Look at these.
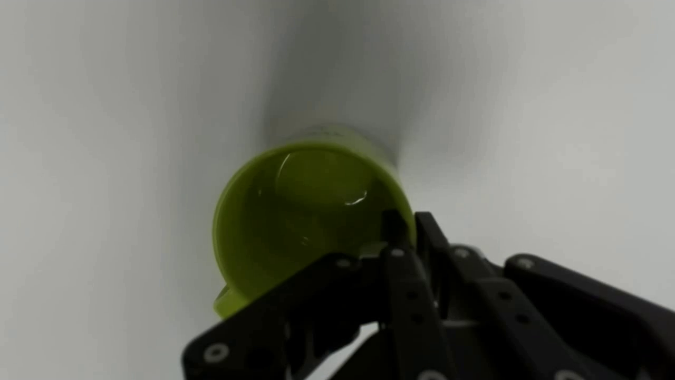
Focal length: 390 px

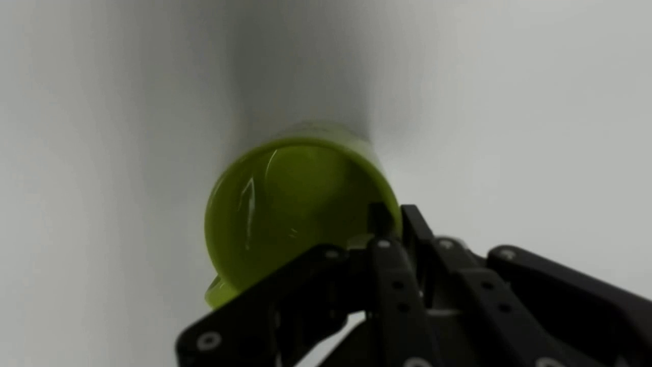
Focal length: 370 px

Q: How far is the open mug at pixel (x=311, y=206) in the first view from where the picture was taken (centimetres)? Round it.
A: 24 cm.
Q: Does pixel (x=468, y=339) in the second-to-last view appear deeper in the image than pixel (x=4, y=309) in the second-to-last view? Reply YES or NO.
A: NO
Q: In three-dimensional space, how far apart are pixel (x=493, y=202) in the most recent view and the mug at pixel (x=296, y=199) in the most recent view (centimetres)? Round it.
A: Somewhere around 14 cm.
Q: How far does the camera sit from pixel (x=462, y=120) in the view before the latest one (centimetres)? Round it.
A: The depth is 23 cm.
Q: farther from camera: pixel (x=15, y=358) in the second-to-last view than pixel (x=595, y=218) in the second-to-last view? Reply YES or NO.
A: YES
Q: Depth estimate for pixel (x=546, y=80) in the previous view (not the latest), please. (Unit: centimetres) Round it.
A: Roughly 22 cm.
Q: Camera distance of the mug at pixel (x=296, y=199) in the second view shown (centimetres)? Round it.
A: Roughly 24 cm.
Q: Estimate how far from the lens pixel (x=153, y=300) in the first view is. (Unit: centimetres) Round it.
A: It's roughly 26 cm from the lens.
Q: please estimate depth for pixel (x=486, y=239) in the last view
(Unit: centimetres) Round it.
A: It's 28 cm away.
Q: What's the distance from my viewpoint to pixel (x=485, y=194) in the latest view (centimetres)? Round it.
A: Around 27 cm.
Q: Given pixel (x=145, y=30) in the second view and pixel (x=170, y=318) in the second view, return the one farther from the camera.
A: Probably pixel (x=170, y=318) in the second view.
